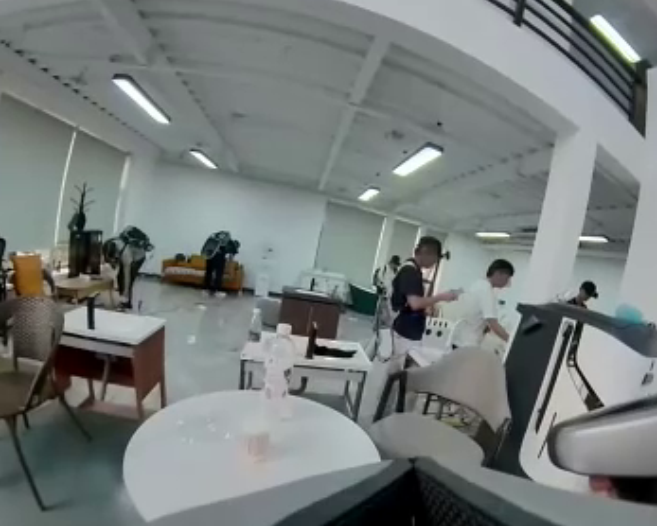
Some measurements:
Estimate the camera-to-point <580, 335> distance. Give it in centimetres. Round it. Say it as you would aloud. Eighty-eight centimetres
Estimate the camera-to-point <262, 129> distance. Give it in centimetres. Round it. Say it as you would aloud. Four hundred thirty centimetres
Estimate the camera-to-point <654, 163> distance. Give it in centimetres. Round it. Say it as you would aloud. One hundred fifty-two centimetres
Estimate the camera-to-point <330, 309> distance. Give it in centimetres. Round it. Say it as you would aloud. Three hundred eighty-five centimetres
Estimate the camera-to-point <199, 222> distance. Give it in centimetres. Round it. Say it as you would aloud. Five hundred ninety-eight centimetres
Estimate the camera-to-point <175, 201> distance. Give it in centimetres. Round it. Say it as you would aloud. Five hundred ninety-two centimetres
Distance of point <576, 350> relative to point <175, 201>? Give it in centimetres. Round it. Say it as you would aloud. Six hundred seventy-three centimetres
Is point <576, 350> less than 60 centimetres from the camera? No
